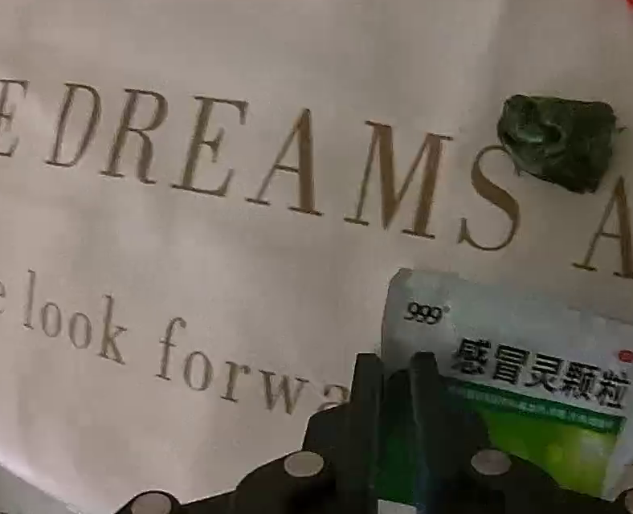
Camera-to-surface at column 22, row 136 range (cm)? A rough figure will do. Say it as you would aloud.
fourteen centimetres
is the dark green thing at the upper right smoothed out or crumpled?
Crumpled up
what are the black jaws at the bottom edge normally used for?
Gripping and picking up objects
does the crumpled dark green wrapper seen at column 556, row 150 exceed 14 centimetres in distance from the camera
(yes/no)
no
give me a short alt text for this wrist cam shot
Gripper over a packet on printed fabric
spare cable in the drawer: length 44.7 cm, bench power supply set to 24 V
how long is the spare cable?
The spare cable is 44.7 cm long.
